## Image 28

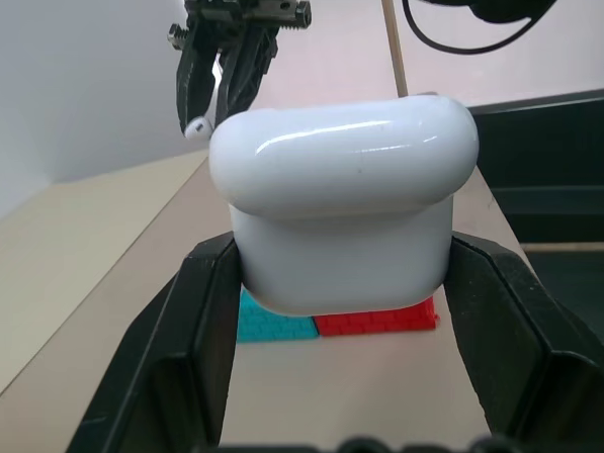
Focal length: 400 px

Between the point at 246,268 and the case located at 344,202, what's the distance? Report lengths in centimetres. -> 3.0
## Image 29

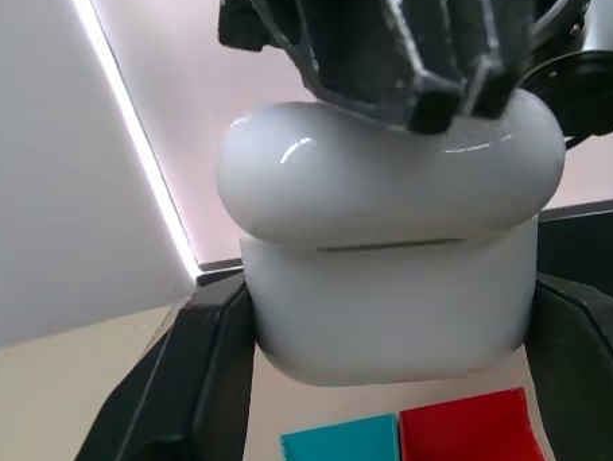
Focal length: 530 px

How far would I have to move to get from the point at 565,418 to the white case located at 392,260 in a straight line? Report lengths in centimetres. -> 3.6
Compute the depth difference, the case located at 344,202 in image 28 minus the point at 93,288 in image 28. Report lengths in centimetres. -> -34.7
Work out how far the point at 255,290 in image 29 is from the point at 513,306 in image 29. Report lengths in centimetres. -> 4.3
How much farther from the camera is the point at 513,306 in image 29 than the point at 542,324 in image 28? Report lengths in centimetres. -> 2.4
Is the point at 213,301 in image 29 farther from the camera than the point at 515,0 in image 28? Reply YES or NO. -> NO.
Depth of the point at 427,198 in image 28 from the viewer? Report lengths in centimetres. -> 7.5
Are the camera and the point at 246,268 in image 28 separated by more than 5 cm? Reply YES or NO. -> YES.
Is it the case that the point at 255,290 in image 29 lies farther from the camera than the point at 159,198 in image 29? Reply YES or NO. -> NO.
